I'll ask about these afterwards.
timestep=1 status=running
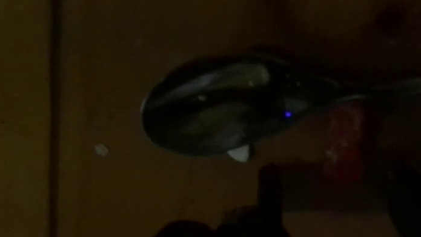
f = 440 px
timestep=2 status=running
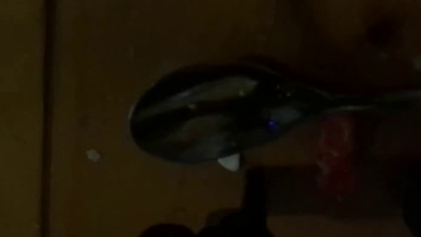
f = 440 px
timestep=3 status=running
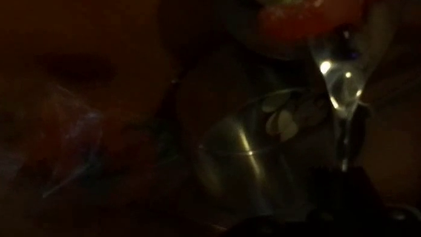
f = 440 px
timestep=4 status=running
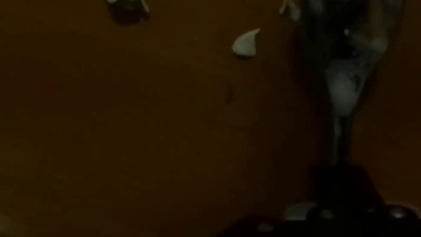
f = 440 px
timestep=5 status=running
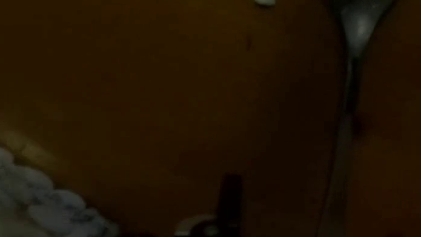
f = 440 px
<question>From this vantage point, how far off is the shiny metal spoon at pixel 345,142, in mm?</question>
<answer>186 mm</answer>
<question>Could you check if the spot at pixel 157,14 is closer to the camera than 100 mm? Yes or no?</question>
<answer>no</answer>
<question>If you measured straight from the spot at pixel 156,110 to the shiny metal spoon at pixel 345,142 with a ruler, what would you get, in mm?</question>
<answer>85 mm</answer>
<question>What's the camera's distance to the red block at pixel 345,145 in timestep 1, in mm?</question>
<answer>153 mm</answer>
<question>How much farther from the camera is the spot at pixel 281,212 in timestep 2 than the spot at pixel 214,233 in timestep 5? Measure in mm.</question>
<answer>47 mm</answer>
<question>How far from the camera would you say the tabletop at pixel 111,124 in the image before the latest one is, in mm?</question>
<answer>181 mm</answer>
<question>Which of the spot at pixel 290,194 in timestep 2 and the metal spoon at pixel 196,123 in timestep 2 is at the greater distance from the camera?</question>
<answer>the spot at pixel 290,194 in timestep 2</answer>
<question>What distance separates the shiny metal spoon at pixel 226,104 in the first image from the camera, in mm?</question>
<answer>133 mm</answer>
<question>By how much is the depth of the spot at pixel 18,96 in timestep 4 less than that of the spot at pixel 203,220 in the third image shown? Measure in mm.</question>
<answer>133 mm</answer>
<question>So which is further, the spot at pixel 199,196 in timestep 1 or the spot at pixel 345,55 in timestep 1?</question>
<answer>the spot at pixel 199,196 in timestep 1</answer>
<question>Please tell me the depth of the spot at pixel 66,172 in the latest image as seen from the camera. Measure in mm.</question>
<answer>224 mm</answer>
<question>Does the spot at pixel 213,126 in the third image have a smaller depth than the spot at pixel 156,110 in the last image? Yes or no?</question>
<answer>yes</answer>
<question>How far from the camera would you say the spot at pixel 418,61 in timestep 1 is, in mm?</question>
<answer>140 mm</answer>
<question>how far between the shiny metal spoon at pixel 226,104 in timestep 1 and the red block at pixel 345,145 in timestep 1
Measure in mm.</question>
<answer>49 mm</answer>
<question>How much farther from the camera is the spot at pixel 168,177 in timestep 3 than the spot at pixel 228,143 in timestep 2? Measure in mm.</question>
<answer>105 mm</answer>
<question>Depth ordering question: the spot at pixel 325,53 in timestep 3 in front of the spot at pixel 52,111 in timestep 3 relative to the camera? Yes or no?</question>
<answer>yes</answer>
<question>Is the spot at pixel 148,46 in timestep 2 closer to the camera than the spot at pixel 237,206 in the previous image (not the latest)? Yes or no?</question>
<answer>yes</answer>
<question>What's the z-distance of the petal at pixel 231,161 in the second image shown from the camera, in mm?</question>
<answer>155 mm</answer>
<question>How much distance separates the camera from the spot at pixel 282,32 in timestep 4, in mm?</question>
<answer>160 mm</answer>
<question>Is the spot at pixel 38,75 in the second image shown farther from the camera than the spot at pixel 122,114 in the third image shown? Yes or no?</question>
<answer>no</answer>
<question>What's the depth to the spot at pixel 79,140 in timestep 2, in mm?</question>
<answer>159 mm</answer>
